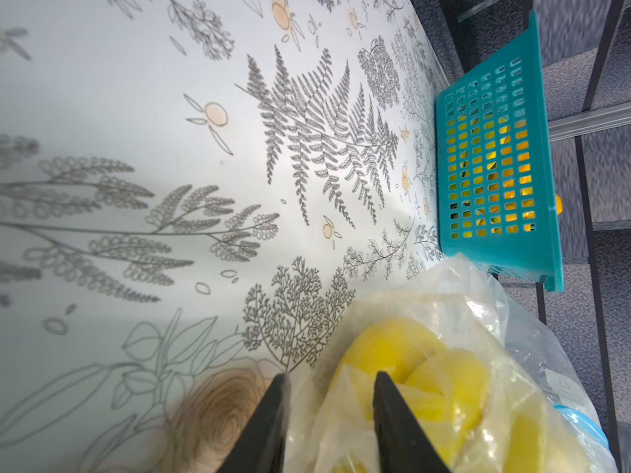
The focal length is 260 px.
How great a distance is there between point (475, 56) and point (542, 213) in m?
0.319

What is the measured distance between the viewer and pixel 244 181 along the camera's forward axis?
105 mm

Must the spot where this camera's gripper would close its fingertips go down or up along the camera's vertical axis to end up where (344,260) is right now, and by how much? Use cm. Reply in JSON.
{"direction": "up", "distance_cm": 3.7}

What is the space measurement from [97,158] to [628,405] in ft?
2.718

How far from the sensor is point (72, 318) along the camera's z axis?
66 mm

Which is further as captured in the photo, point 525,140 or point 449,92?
point 449,92

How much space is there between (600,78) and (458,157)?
42.4 centimetres

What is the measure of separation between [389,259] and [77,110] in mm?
181

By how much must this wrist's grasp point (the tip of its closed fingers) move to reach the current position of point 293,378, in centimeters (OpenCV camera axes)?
(-1.4, 0.9, 2.2)

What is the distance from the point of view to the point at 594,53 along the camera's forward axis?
39.8cm

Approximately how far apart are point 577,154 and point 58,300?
0.830 metres

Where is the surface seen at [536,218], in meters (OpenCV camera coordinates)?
(0.195, -0.015, 0.224)

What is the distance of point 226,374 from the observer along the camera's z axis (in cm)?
9.4

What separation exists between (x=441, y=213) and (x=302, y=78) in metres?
0.231

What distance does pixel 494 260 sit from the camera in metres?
0.258

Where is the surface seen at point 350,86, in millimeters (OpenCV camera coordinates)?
(24, -92, 173)

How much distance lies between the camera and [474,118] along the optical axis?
0.926ft

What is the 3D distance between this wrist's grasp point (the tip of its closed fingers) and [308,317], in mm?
36

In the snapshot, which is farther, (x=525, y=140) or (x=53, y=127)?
(x=525, y=140)

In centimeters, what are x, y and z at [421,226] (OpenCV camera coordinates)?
(10.8, -1.0, 26.4)

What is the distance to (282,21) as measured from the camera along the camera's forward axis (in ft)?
0.416

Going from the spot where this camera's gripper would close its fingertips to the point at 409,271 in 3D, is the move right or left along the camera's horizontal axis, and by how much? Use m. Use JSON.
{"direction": "right", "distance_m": 0.079}

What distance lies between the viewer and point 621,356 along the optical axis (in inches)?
19.17

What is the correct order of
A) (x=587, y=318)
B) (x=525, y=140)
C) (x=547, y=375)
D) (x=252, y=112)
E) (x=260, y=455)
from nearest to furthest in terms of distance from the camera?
(x=260, y=455) → (x=252, y=112) → (x=525, y=140) → (x=547, y=375) → (x=587, y=318)

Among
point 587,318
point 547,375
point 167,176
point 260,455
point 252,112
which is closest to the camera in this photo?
point 260,455

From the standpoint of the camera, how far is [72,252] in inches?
2.62

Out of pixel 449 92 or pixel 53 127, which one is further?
pixel 449 92
